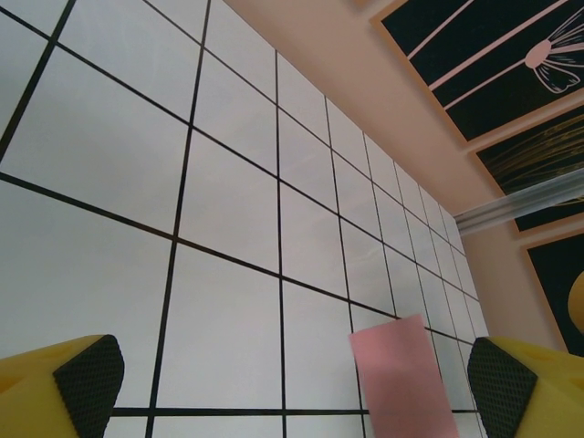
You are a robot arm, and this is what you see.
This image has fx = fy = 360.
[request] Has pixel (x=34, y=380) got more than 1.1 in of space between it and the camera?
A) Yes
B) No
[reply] A
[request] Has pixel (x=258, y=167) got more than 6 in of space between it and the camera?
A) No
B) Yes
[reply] B
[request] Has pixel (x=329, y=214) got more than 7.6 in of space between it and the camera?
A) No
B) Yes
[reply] B
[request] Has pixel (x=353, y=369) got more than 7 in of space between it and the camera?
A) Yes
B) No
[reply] A
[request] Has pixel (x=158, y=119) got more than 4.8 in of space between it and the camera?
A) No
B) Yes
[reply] B
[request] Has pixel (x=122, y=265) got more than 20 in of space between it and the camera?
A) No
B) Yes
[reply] A
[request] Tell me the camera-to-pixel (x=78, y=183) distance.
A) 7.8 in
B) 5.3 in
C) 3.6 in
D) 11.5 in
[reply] A
